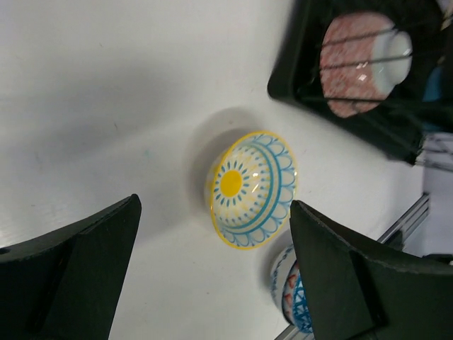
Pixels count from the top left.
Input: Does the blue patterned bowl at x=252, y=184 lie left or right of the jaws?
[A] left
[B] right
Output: B
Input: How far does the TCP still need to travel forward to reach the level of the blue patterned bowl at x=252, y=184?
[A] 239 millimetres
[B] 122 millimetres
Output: B
